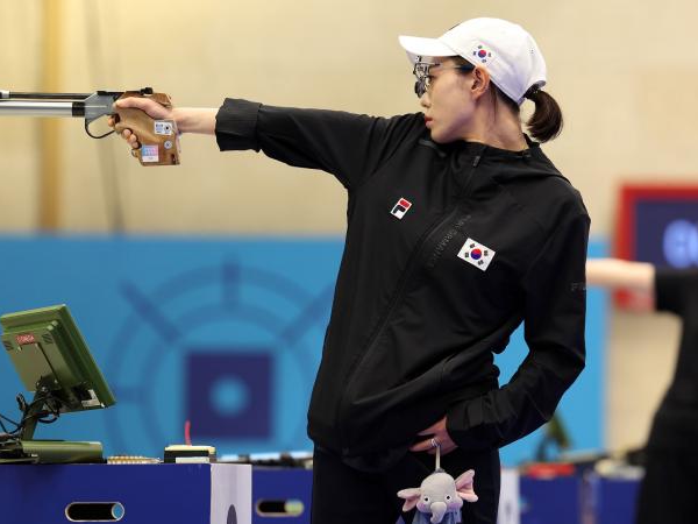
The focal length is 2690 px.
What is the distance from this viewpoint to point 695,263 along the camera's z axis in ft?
50.2

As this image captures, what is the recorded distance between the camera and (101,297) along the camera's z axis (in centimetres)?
1342

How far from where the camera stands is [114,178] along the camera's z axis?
14.7 meters

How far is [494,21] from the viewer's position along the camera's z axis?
18.3 ft

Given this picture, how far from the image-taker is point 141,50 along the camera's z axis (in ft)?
47.9

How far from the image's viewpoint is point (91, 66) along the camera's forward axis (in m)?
14.5

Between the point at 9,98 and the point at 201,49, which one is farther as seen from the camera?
the point at 201,49

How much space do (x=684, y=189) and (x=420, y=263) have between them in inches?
405

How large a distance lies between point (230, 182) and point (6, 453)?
29.8ft

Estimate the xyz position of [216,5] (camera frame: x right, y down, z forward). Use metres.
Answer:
(-0.73, -1.41, 14.86)

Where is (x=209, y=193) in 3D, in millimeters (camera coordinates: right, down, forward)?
(-764, -374, 14817)

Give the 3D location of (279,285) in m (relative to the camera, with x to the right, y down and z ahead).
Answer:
(-0.36, 0.12, 13.87)

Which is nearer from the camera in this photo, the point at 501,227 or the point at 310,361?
the point at 501,227

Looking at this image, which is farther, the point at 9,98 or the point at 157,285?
the point at 157,285

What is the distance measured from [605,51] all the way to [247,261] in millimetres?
2913

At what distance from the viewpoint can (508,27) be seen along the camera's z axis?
221 inches

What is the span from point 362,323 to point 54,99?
1153 mm

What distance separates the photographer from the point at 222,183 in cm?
1482

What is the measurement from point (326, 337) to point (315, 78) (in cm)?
956

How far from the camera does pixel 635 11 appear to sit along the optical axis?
51.7 ft

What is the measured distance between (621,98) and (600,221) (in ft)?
2.48
